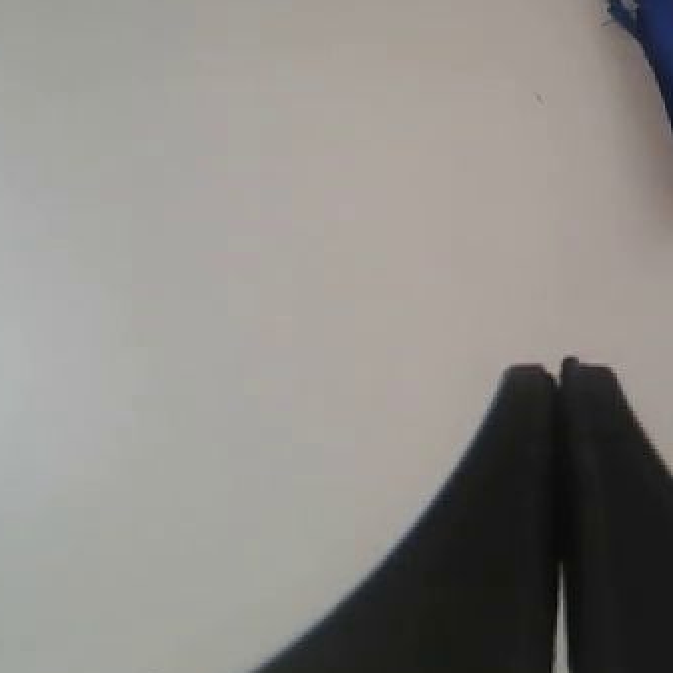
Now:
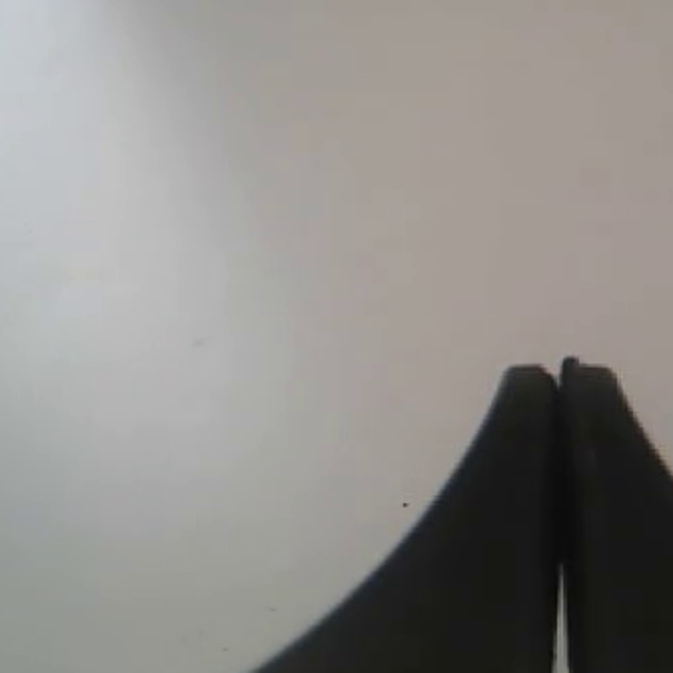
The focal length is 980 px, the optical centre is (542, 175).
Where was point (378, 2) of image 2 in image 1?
[101, 148]
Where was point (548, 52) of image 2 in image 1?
[272, 202]
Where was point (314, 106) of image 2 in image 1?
[40, 277]
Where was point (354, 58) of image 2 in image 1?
[79, 217]
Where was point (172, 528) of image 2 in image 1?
out of view
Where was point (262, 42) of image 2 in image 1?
out of view
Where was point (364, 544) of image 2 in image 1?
out of view
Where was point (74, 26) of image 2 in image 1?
out of view
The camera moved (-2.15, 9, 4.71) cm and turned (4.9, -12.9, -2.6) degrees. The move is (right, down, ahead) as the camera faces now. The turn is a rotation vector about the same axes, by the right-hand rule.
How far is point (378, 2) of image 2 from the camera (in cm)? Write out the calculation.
Same point in image 1: (101, 148)
Lens distortion: small
With the camera's turn undone = (101, 148) rotated by (-4.9, 12.9, 2.6) degrees = (345, 217)
Shift in y = 217 − 2 = 215 px
Pixels from centre = 217 − 175 = 42 px
Depth = (focal length × move down − pixels from centre × move ahead) / shift = (980 × 9 − 42 × 4.71) / 215 = (8820 − 197.82) / 215 = 8622.18 / 215 = 40.1 cm
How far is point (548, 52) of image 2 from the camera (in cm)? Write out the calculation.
Same point in image 1: (272, 202)
Lens distortion: small
With the camera's turn undone = (272, 202) rotated by (-4.9, 12.9, 2.6) degrees = (496, 277)
Shift in y = 277 − 52 = 225 px
Pixels from centre = 277 − 175 = 102 px
Depth = (focal length × move down − pixels from centre × move ahead) / shift = (980 × 9 − 102 × 4.71) / 225 = (8820 − 480.42) / 225 = 8339.58 / 225 = 37.1 cm
